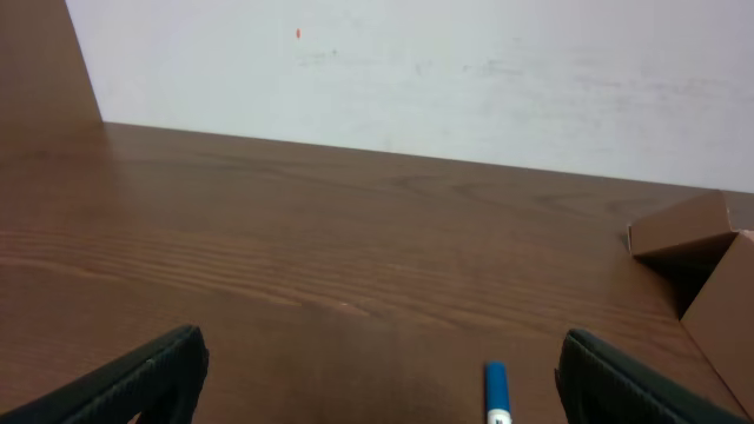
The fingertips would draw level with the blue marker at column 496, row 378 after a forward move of 12.0 cm.
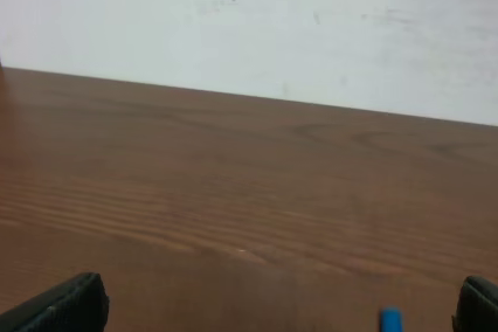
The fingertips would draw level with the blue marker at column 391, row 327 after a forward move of 11.9 cm.
